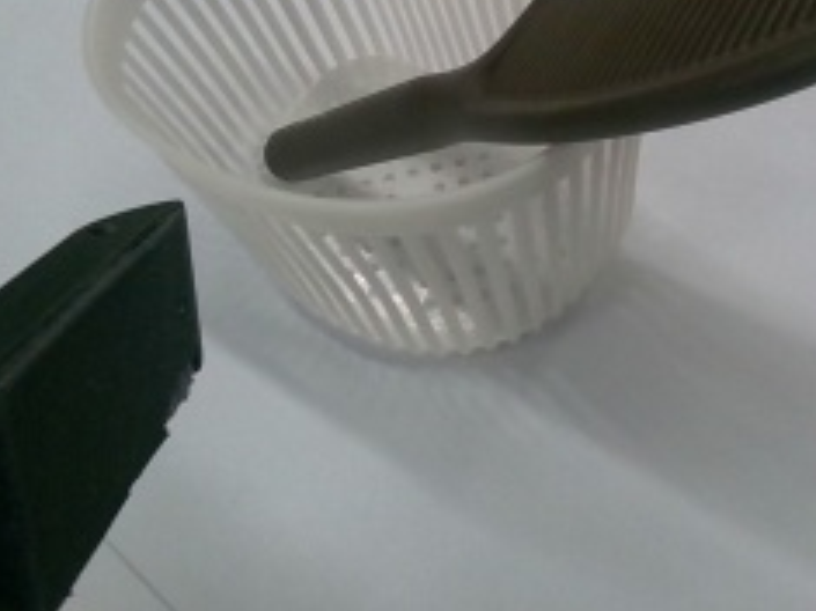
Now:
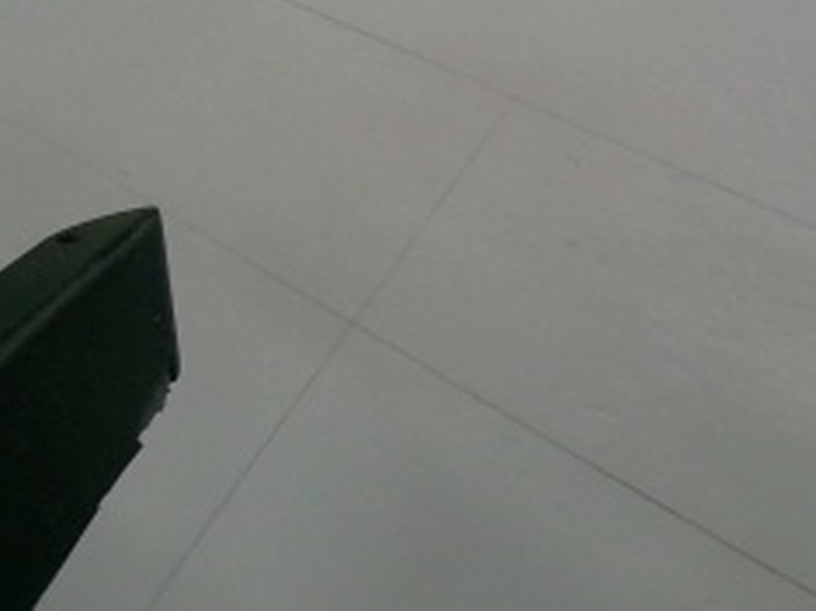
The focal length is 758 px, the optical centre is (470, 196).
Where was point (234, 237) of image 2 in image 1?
out of view
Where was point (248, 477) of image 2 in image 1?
out of view
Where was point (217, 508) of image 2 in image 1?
out of view
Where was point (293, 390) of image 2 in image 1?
out of view
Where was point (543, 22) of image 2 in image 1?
out of view
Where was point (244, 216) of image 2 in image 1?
out of view
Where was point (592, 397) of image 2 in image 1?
out of view
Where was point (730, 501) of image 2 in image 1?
out of view
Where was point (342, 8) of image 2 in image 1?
out of view
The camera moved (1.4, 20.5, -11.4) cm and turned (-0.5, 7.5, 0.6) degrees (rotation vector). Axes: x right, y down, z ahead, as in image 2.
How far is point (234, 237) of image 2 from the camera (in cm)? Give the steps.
In image 1: out of view, so can't triangulate
Depth ≈ 23.3 cm
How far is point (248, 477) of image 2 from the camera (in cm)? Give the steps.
In image 1: out of view, so can't triangulate
Depth ≈ 19.6 cm
